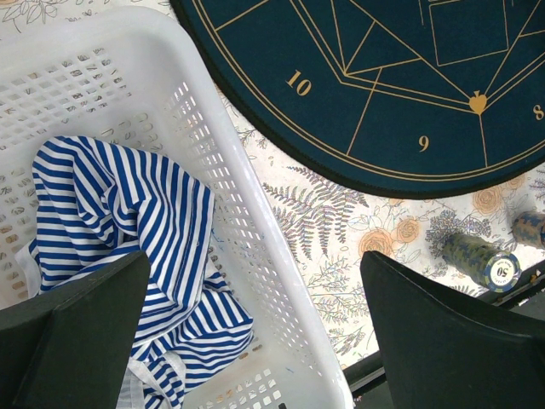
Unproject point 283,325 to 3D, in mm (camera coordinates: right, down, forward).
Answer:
(9, 105, 319)

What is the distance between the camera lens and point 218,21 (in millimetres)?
322

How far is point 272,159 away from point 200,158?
0.086 meters

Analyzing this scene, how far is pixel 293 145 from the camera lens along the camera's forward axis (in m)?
0.353

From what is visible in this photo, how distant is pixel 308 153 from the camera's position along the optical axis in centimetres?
35.7

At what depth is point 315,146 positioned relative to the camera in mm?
358

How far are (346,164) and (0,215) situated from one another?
313mm

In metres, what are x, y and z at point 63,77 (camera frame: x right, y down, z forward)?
(-0.136, -0.083, 0.234)

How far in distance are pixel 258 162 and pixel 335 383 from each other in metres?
0.201

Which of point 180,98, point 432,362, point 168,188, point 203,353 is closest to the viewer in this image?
point 432,362

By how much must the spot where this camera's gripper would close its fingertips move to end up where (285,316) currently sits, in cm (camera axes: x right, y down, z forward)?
(1.7, 7.1, 15.0)

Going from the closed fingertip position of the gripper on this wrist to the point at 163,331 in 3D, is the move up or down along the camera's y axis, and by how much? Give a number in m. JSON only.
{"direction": "down", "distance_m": 0.083}

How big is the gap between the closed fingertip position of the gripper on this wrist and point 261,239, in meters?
0.108

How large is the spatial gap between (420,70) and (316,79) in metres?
0.112

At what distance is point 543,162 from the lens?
0.429m

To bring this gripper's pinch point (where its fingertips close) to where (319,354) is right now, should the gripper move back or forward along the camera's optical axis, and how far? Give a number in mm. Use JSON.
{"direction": "forward", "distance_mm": 125}

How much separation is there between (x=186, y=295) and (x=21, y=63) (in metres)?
0.192

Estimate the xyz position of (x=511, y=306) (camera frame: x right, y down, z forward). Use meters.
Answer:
(0.291, 0.124, 0.449)

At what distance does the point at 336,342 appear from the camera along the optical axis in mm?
397

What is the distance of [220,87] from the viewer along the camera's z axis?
1.082 ft

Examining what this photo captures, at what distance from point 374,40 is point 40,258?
0.358 metres

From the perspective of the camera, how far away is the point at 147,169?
0.280m

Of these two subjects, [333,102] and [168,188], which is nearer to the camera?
[168,188]

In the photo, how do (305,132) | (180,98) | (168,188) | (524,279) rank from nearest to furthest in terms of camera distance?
(180,98), (168,188), (305,132), (524,279)

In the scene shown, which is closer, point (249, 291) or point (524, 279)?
point (249, 291)

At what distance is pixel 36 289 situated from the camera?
0.999ft

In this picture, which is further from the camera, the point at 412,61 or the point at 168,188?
the point at 412,61
